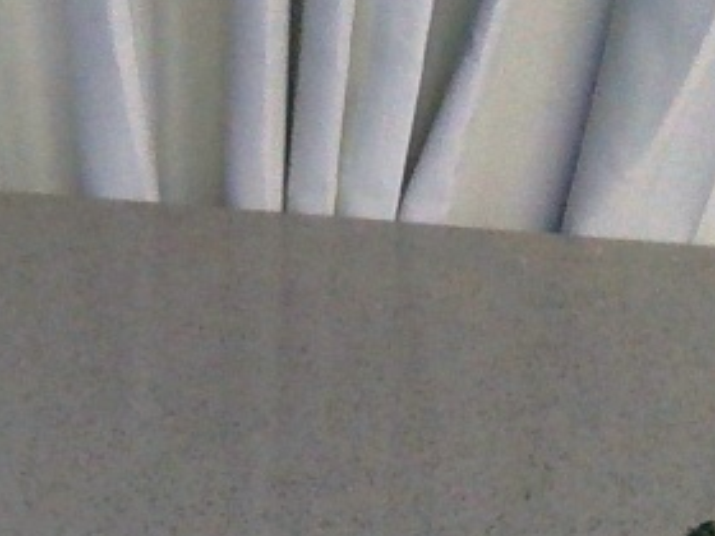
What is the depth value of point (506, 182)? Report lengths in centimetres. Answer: Around 67.6 cm.
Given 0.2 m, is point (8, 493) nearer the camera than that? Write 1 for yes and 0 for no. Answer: 0
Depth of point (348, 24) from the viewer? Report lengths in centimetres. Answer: Around 60.4 cm.
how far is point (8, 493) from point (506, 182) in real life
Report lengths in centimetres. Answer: Around 38.1 cm.
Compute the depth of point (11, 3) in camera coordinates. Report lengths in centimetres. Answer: Around 65.1 cm.
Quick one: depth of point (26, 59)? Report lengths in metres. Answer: Around 0.667 m.
